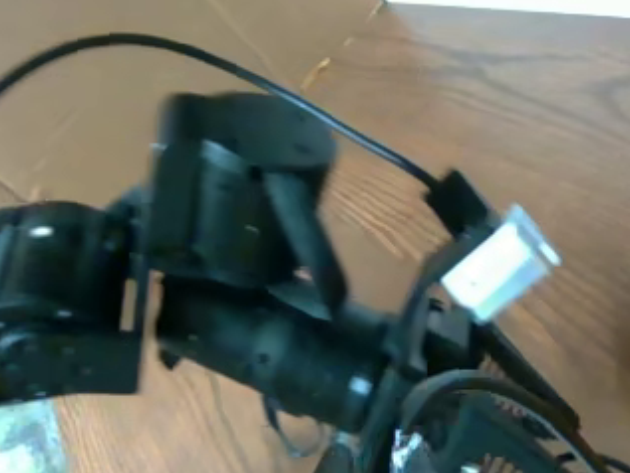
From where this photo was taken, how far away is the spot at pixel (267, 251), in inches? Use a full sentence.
From the lens, the spot at pixel (267, 251) is about 10.0 inches away.
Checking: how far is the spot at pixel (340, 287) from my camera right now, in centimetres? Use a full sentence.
Along the camera's viewing axis, the spot at pixel (340, 287) is 27.0 centimetres out.
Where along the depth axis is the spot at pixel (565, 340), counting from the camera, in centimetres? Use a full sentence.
Along the camera's viewing axis, the spot at pixel (565, 340) is 48.1 centimetres out.
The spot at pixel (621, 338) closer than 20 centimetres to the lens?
no
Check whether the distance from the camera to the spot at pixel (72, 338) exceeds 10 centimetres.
yes
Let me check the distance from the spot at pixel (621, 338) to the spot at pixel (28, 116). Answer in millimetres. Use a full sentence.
The real-world distance between the spot at pixel (621, 338) and the spot at pixel (28, 116) is approximately 792 millimetres.
